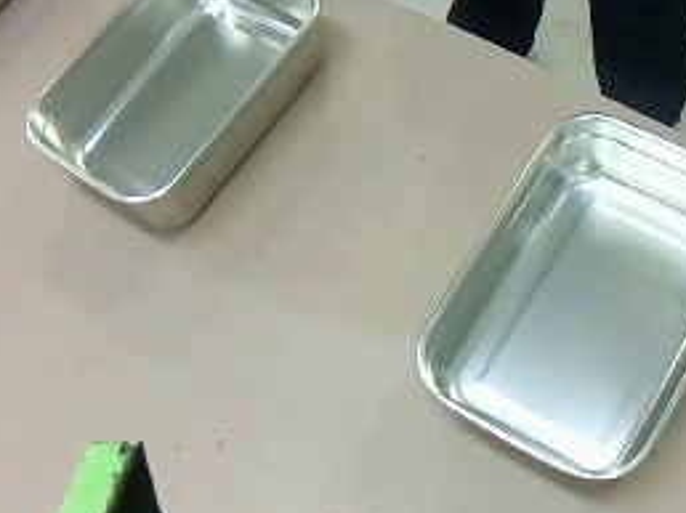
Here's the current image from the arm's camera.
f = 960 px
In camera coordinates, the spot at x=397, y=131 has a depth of 23.3 inches.
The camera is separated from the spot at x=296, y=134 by 23.9 inches.
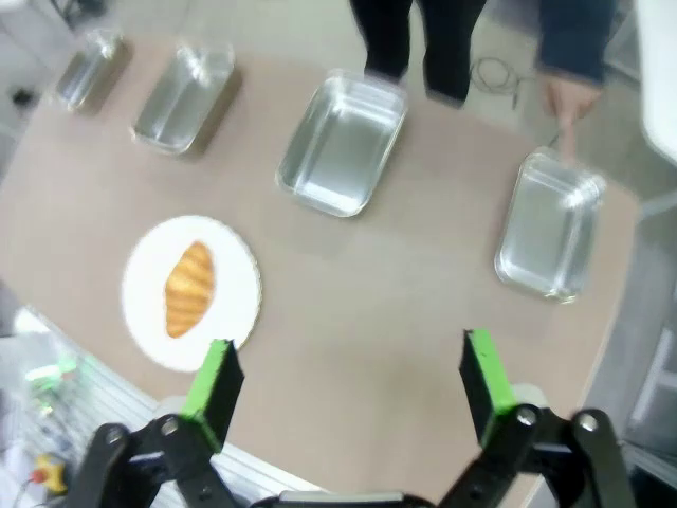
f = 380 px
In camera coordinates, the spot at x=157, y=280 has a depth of 20.8 inches.
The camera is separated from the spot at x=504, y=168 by 19.7 inches.
